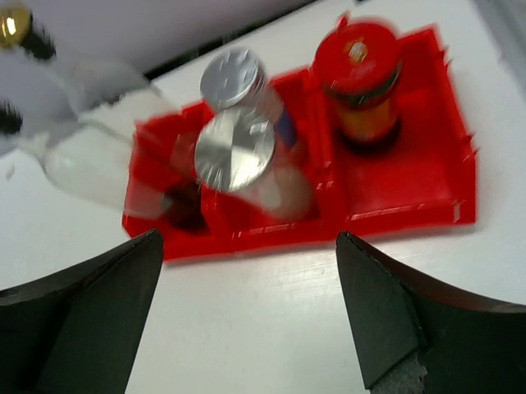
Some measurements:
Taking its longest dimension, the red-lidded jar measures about 0.122 metres.
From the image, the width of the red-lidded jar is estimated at 0.059 metres.
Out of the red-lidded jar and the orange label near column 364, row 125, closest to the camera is the red-lidded jar.
